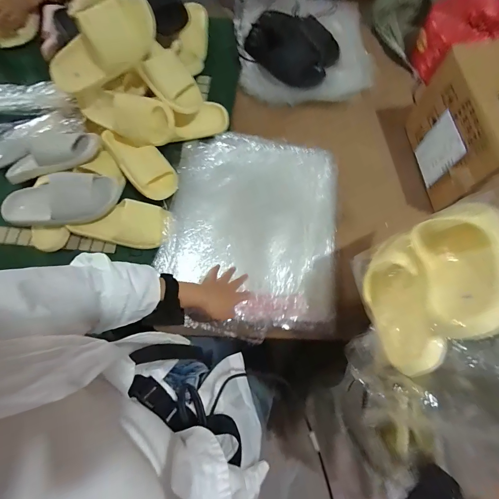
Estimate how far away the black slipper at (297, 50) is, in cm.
77.5
